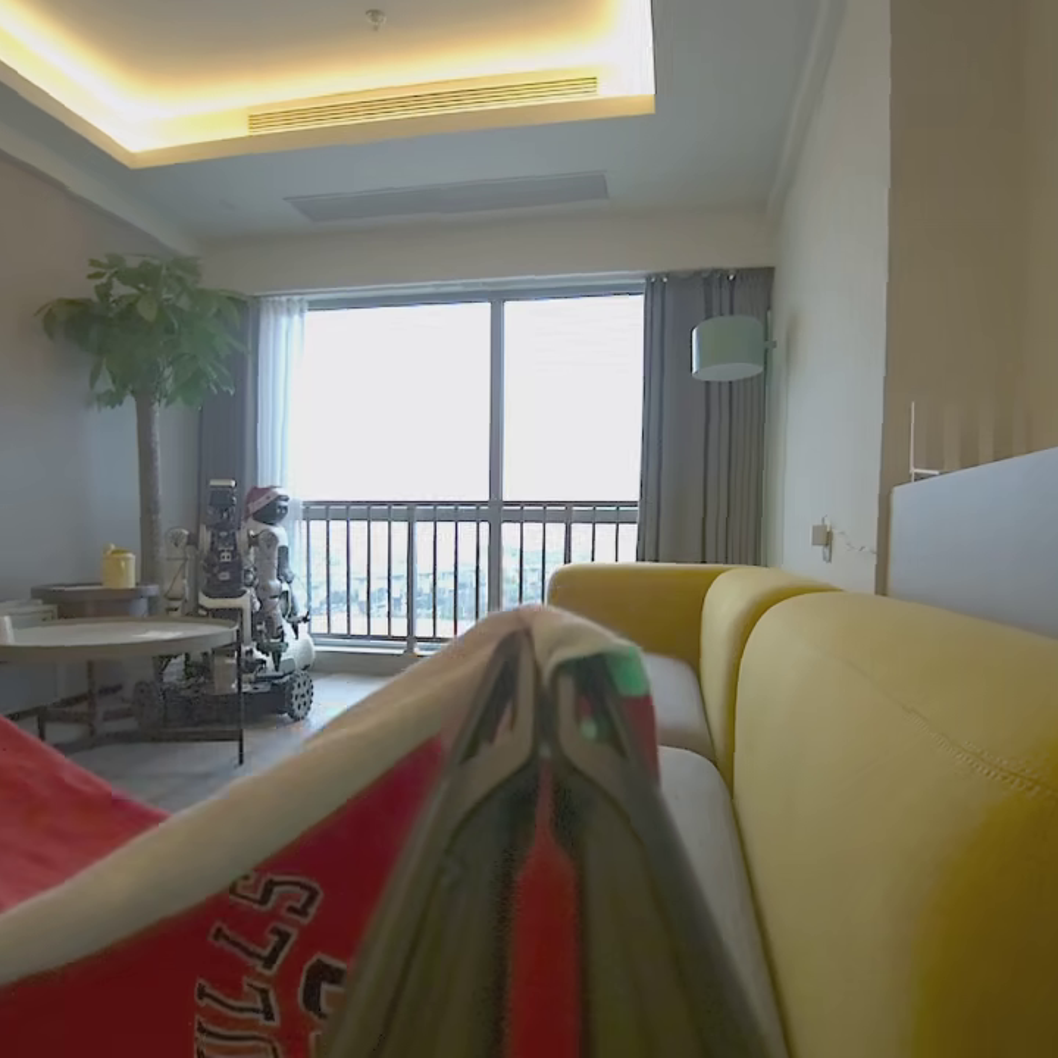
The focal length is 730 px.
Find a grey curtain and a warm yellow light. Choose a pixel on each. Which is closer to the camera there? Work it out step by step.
Grey curtain: pixel (704, 426), depth ≈ 366.1 cm
Warm yellow light: pixel (285, 72), depth ≈ 280.2 cm
Compare the depths: 280.2 < 366.1
Closer to the camera: warm yellow light
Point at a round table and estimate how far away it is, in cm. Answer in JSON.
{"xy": [93, 639], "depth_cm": 220.5}
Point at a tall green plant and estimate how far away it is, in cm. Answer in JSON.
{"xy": [150, 338], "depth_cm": 320.5}
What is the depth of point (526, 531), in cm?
408.2
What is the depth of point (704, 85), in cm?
270.5
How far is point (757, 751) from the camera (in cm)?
114.9
